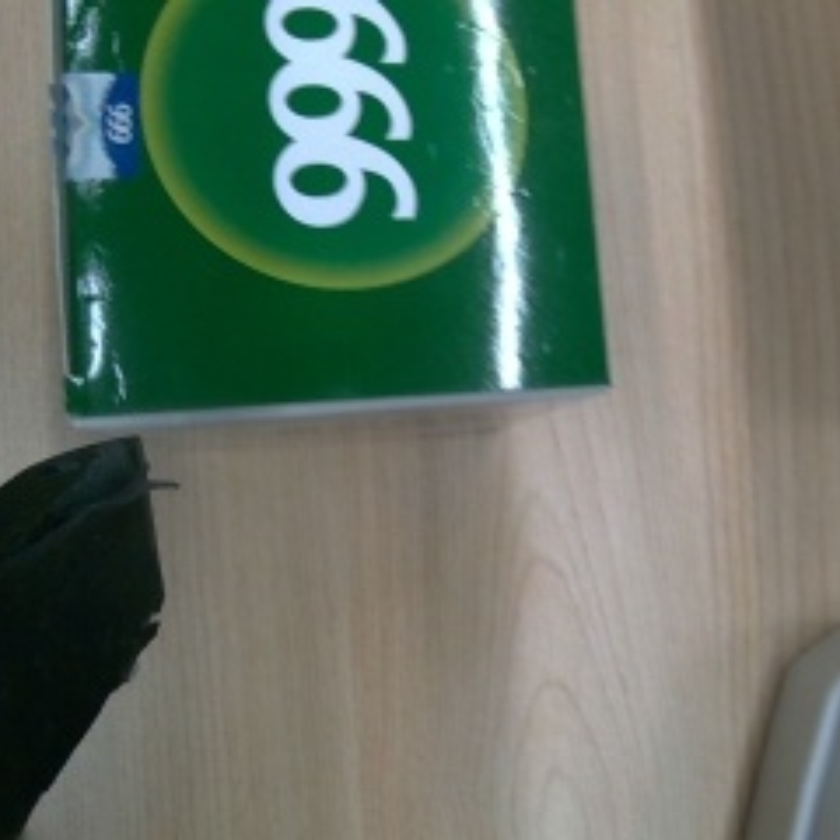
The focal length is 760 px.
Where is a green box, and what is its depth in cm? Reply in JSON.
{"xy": [330, 246], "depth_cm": 10.3}
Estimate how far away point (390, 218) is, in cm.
10.5
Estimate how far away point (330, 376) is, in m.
0.103
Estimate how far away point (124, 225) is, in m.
0.100
